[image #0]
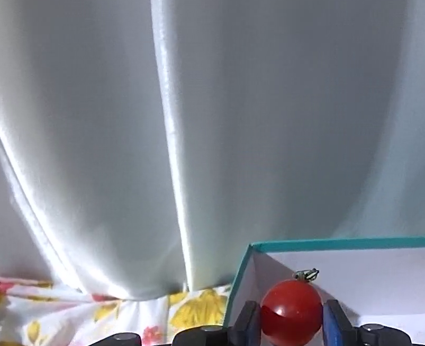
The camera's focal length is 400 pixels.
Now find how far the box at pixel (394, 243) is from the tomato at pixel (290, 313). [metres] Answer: 0.233 m
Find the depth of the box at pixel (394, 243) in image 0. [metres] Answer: 0.314 m
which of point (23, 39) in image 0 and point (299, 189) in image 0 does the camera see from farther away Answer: point (299, 189) in image 0
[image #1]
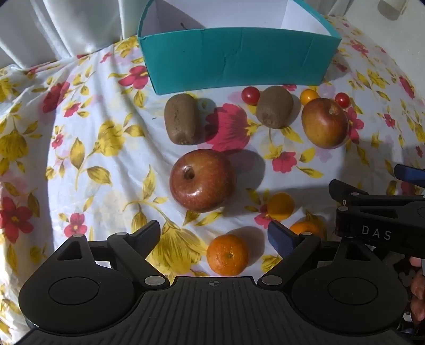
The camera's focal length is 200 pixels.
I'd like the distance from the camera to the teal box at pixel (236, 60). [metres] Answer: 0.234 m
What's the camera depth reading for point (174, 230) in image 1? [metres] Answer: 0.218 m
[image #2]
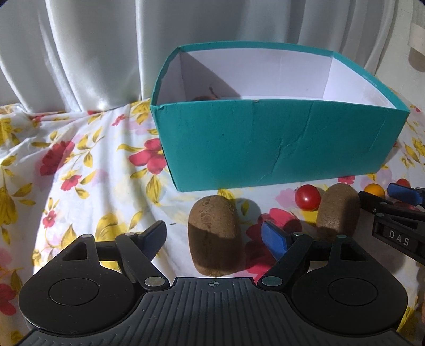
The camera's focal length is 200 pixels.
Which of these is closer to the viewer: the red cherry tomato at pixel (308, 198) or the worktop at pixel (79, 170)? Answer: the red cherry tomato
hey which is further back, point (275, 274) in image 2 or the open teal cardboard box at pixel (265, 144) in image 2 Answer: the open teal cardboard box at pixel (265, 144) in image 2
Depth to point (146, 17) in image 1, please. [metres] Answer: 0.236 m
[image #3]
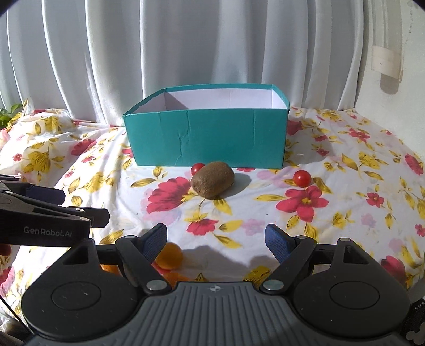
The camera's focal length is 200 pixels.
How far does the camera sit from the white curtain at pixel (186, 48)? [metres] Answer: 0.455 m
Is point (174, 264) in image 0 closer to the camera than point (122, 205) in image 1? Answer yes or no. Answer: no
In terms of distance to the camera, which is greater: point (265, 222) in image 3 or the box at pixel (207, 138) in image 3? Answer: the box at pixel (207, 138) in image 3
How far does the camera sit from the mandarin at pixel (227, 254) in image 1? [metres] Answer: 0.178 m
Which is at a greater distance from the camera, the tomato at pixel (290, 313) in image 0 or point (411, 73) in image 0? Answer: point (411, 73) in image 0
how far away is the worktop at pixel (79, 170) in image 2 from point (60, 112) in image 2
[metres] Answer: 0.199 m
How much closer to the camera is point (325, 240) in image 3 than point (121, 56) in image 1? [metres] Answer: 0.117 m
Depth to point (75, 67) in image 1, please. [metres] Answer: 0.334 m
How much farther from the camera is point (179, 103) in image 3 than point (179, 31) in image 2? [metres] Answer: 0.210 m
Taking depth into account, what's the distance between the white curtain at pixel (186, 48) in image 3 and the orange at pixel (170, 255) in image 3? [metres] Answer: 0.512 m
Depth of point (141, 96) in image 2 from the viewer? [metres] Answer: 0.366 m
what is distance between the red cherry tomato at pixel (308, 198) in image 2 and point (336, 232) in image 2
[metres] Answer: 0.048 m
